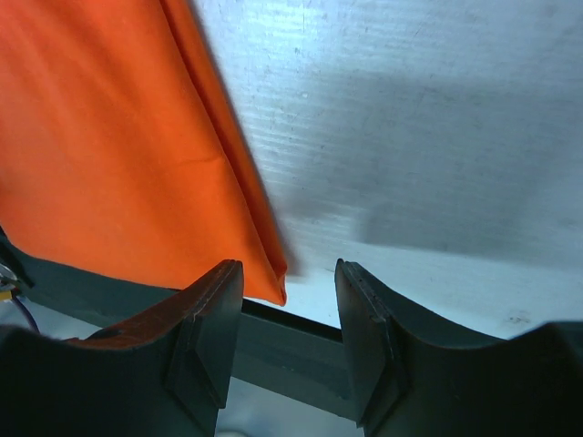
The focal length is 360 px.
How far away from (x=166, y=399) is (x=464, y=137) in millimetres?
107

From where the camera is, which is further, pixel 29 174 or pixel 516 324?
pixel 29 174

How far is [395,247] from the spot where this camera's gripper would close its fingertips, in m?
0.049

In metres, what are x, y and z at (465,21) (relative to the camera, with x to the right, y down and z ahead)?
(0.045, -0.050, 0.091)

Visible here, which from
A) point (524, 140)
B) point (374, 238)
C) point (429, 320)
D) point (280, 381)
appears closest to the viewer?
point (429, 320)

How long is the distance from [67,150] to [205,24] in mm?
102

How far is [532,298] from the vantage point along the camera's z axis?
146mm

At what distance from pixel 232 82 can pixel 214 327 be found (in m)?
0.083

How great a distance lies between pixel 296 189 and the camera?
0.152m

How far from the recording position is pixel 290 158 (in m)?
0.141

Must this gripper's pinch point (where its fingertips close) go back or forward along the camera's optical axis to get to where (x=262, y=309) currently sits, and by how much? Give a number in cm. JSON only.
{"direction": "forward", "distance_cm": 8.7}

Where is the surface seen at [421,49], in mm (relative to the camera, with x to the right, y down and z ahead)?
(37, -47, 99)

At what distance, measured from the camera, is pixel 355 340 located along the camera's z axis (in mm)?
111

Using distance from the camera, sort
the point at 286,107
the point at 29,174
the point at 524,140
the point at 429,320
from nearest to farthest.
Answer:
the point at 429,320
the point at 524,140
the point at 286,107
the point at 29,174

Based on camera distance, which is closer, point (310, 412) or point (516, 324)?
point (516, 324)

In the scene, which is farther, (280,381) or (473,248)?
(280,381)

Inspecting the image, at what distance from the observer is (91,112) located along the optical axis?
0.486ft

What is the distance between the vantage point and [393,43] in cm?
10.0

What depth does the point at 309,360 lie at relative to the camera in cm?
26.4

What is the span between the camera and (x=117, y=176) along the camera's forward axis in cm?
16.8

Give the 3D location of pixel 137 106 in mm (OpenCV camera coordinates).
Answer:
(-60, -43, 140)

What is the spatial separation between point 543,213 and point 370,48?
79 mm

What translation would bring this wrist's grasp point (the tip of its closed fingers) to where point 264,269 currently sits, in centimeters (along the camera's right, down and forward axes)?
(-0.9, 0.6, 2.4)

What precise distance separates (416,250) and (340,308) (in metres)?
0.040

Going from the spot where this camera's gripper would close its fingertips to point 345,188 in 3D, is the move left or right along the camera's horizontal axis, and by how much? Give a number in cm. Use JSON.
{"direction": "right", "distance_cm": 2.5}

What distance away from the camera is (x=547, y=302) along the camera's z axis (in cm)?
14.4

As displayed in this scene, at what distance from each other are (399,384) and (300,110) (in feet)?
0.301
